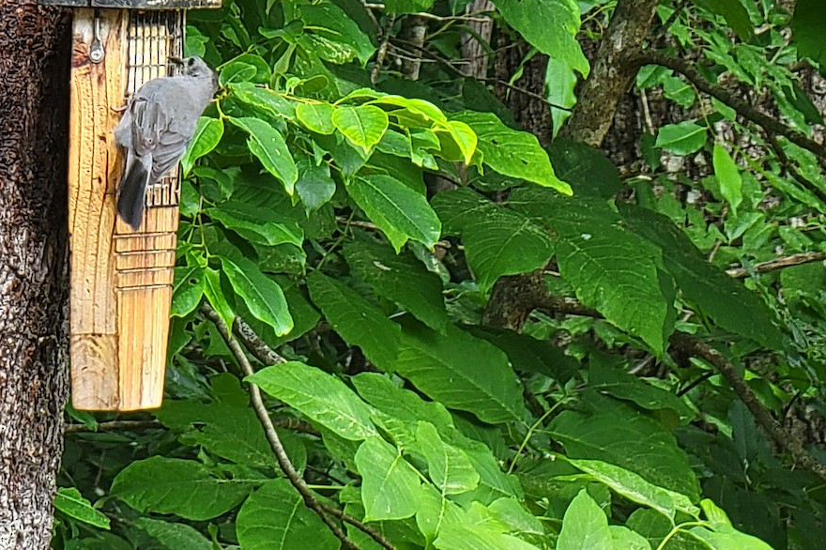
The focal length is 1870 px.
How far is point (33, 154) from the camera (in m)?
1.904
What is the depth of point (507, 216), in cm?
260.2
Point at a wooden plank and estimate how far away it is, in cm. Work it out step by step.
Position in the image: (97, 228)
Edge pixels: (116, 11), (120, 410)
Size in the image = sqrt((120 - 116)^2 + (410 - 11)^2) = 399 px
Real size ≈ 40.1 cm
Depth = focal length * real size / size in the image = 1870 * 40.1 / 399 = 187.9 cm
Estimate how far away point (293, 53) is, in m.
2.431
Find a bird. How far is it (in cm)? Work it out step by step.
Position in the image: (159, 131)
Edge pixels: (120, 217), (194, 56)
Size in the image = sqrt((194 - 120)^2 + (217 - 56)^2) = 177 px
Real size ≈ 17.3 cm
Depth = focal length * real size / size in the image = 1870 * 17.3 / 177 = 182.8 cm
